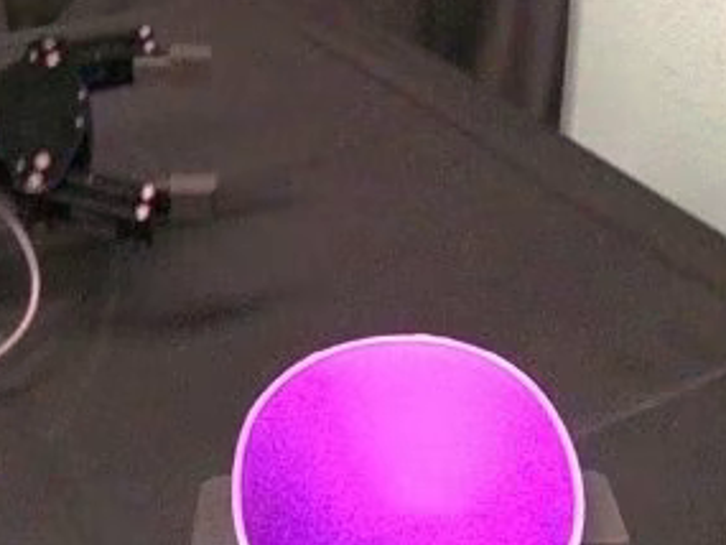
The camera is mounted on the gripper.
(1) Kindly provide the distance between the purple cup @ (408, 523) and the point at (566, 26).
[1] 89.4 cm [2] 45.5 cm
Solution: 1
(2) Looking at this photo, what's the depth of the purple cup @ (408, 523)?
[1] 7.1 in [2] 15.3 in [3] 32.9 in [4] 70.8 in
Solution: 1
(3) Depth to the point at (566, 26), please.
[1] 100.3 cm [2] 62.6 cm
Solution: 1
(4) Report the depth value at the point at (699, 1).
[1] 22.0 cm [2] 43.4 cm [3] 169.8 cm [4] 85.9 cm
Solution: 4
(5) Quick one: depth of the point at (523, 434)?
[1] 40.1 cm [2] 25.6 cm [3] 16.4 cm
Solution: 3
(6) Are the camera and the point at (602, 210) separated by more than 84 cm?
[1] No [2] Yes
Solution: 1
